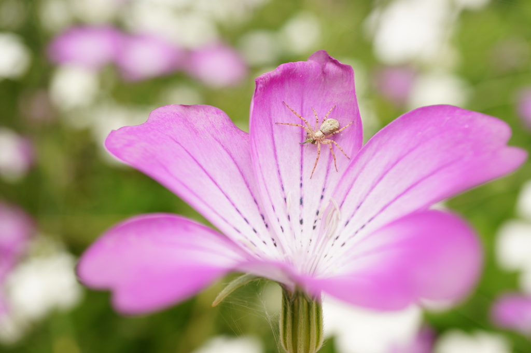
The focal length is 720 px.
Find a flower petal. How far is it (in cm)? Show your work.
Pixel: (287, 139)
Opposite edges: (285, 249), (313, 53)
Apparent size = √((313 − 285)² + (249 − 53)²) = 198 px
Physical size ≈ 2.1 cm
Distance = focal length × physical size / apparent size = 720 × 2.1 / 198 = 7.6 cm
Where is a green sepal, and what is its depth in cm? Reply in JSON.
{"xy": [234, 286], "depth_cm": 7.0}
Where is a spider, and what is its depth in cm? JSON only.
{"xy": [320, 133], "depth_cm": 7.5}
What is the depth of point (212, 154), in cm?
7.3
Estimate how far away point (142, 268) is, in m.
0.063
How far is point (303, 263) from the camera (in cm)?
7.6
